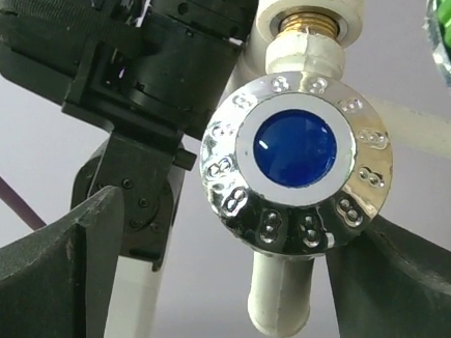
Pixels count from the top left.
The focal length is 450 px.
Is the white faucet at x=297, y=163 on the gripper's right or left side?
right
